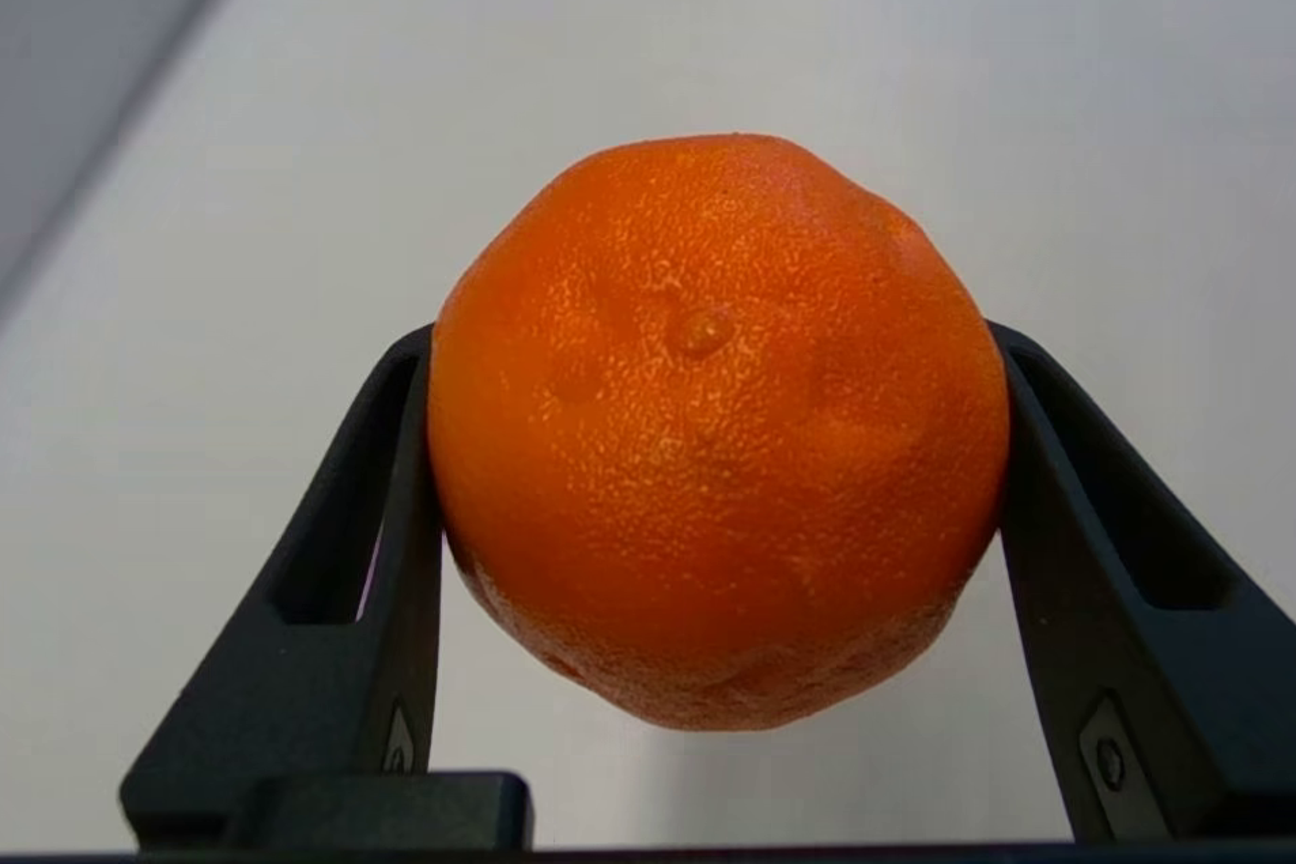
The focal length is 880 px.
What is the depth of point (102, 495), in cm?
29.6
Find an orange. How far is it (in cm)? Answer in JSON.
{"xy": [722, 396], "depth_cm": 8.0}
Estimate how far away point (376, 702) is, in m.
0.072
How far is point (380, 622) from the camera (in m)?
0.076
